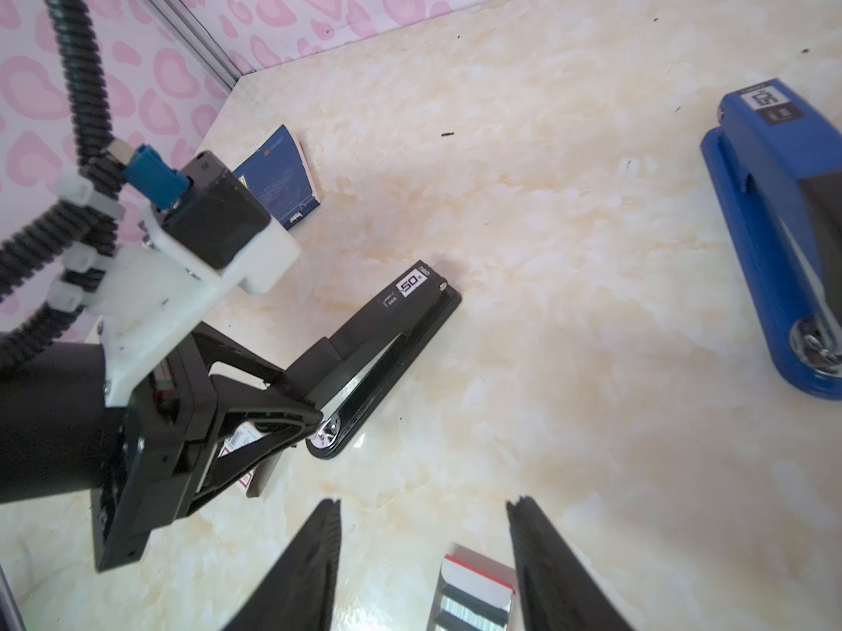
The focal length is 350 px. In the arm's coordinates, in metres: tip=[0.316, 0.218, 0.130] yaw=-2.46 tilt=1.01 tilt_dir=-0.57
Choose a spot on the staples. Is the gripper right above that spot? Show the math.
Staples: pixel (472, 606)
Going straight down, the gripper lands at: (520, 511)
Offset right in the image ≈ -0.029 m
Offset up in the image ≈ -0.040 m
Image right, in the arm's axes = (cos(yaw), sin(yaw)) = (cos(-2.46), sin(-2.46)) = (-0.777, -0.630)
Image up, in the arm's axes = (-sin(yaw), cos(yaw)) = (0.630, -0.777)
Move = offset right · image right + offset up · image up = -0.029 · (-0.777, -0.630) + (-0.040) · (0.630, -0.777) = (-0.003, 0.049) m
New position = tip + move = (0.316, 0.218) + (-0.003, 0.049) = (0.313, 0.267) m
Length of the move = √((-0.003)² + 0.049²) = 0.049 m
Lined up (within 0.02 m)? 0.049 ≥ 0.02, so no
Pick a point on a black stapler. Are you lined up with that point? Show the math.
Black stapler: pixel (390, 322)
Going straight down, the gripper lands at: (520, 511)
Offset right in the image ≈ -0.060 m
Offset up in the image ≈ 0.103 m
Image right, in the arm's axes = (cos(yaw), sin(yaw)) = (cos(-2.46), sin(-2.46)) = (-0.777, -0.630)
Image up, in the arm's axes = (-sin(yaw), cos(yaw)) = (0.630, -0.777)
Move = offset right · image right + offset up · image up = -0.060 · (-0.777, -0.630) + 0.103 · (0.630, -0.777) = (0.112, -0.042) m
New position = tip + move = (0.316, 0.218) + (0.112, -0.042) = (0.428, 0.176) m
Length of the move = √(0.112² + (-0.042)²) = 0.120 m
Lined up (within 0.02 m)? 0.120 ≥ 0.02, so no
